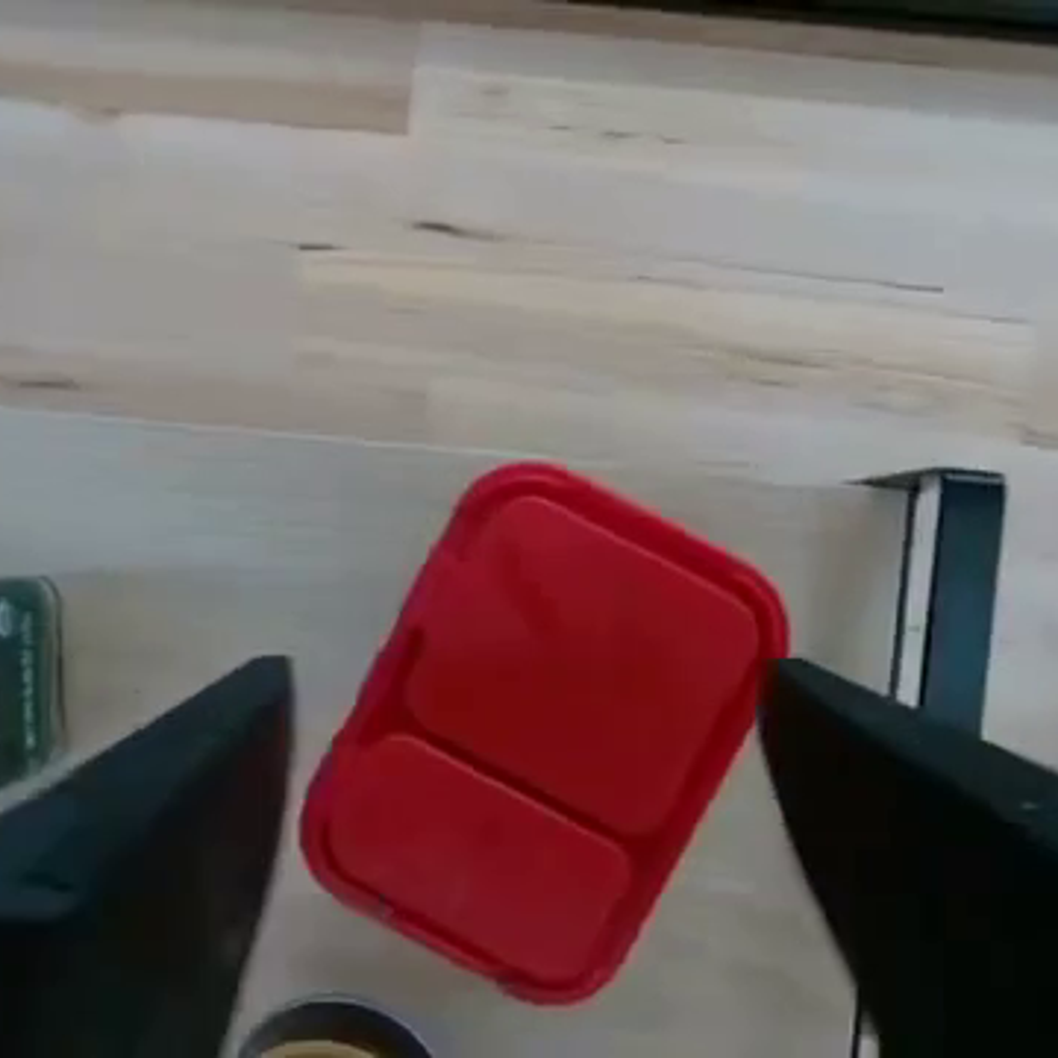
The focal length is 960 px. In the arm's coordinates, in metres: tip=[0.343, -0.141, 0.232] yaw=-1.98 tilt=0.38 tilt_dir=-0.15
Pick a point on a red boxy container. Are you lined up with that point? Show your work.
Red boxy container: pixel (539, 736)
Going straight down, the gripper lands at: (538, 674)
Offset right in the image ≈ 0.000 m
Offset up in the image ≈ -0.009 m
Image right, in the arm's axes = (cos(yaw), sin(yaw)) = (cos(-1.98), sin(-1.98)) = (-0.398, -0.917)
Image up, in the arm's axes = (-sin(yaw), cos(yaw)) = (0.917, -0.398)
Move = offset right * image right + offset up * image up = 0.000 * (-0.398, -0.917) + (-0.009) * (0.917, -0.398) = (-0.008, 0.004) m
Target = tip + move = (0.343, -0.141) + (-0.008, 0.004) = (0.335, -0.137) m
Distance to move = sqrt((-0.008)^2 + 0.004^2) = 0.009 m
Lined up (within 0.02 m)? 0.009 < 0.02, so yes
